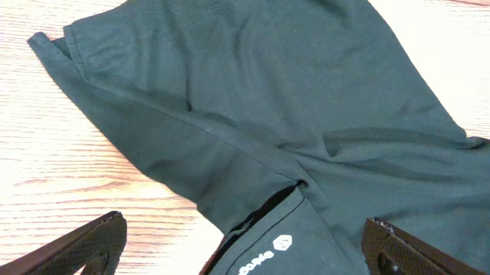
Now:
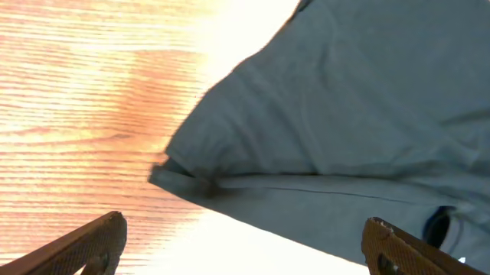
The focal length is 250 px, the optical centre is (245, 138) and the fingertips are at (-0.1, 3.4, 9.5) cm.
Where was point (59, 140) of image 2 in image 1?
[55, 190]
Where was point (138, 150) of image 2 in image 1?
[132, 196]
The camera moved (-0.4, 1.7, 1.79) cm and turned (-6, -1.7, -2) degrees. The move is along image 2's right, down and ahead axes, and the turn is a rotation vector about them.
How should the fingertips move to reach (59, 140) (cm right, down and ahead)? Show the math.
Same point in image 1: (55, 190)
Lens distortion: small
Corrected for the turn = (55, 190) rotated by (6, 1.7, 2) degrees = (68, 156)
Parallax in y = 156 - 140 = 16 px
Pixels from centre = 156 - 138 = 18 px
Depth = (focal length * move down - pixels from centre * move ahead) / parallax = (250 * 1.7 - 18 * 1.79) / 16 = (425 - 32.22) / 16 = 392.78 / 16 = 24.5 cm
Right of the camera: about -18.5 cm
Down from the camera: about 0.3 cm
From the fingertips = (right, down, depth) - fingertips = (-18.5, 0.3, 24.5) - (-0.1, 3.4, 9.5) = (-18.4, -3.1, 15.0) cm
If I closed now, would that point be between the fingertips? no
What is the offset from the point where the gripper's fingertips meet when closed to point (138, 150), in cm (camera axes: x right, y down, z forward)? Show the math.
Same point in image 1: (132, 196)
Lens distortion: small
Corrected for the turn = (132, 196) rotated by (6, 1.7, 2) degrees = (141, 165)
Parallax in y = 165 - 150 = 15 px
Pixels from centre = 165 - 138 = 27 px
Depth = (focal length * move down - pixels from centre * move ahead) / parallax = (250 * 1.7 - 27 * 1.79) / 15 = (425 - 48.33) / 15 = 376.67 / 15 = 25.1 cm
Right of the camera: about -10.9 cm
Down from the camera: about 1.2 cm
From the fingertips = (right, down, depth) - fingertips = (-10.9, 1.2, 25.1) - (-0.1, 3.4, 9.5) = (-10.8, -2.2, 15.6) cm
If I closed now, would that point be between the fingertips? no
